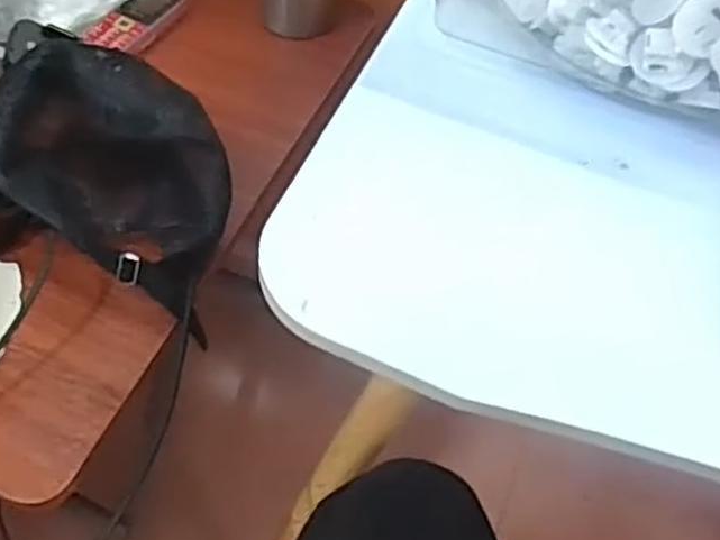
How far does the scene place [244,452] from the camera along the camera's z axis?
3.402ft

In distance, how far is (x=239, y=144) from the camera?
0.713 meters

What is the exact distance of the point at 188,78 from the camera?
75.5 centimetres

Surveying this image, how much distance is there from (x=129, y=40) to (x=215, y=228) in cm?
26.6

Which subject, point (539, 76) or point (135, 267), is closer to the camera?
point (539, 76)

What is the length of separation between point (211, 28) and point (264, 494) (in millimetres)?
569

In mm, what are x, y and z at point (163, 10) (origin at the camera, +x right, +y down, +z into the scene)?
(-195, -258, 787)

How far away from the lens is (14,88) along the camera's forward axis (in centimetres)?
53.9

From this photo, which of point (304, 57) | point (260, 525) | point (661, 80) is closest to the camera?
point (661, 80)

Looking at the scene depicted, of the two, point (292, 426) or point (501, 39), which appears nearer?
point (501, 39)

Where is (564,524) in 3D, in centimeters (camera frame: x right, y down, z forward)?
(24.6, 31.0, 107.7)

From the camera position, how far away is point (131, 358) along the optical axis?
0.577 meters

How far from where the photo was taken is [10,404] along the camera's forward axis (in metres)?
0.550

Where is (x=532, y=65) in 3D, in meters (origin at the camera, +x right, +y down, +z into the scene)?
(0.104, -0.125, 0.509)

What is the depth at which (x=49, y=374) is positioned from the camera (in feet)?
1.850

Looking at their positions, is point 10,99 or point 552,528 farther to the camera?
point 552,528

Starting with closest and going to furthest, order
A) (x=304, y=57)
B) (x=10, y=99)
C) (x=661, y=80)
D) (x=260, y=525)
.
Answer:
1. (x=661, y=80)
2. (x=10, y=99)
3. (x=304, y=57)
4. (x=260, y=525)

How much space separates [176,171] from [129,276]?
0.094m

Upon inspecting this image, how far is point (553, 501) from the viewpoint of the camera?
3.551 ft

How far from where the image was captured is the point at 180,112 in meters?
0.572

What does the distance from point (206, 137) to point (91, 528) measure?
22.68 inches

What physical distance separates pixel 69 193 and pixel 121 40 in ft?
0.734

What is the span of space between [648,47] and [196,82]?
0.431m
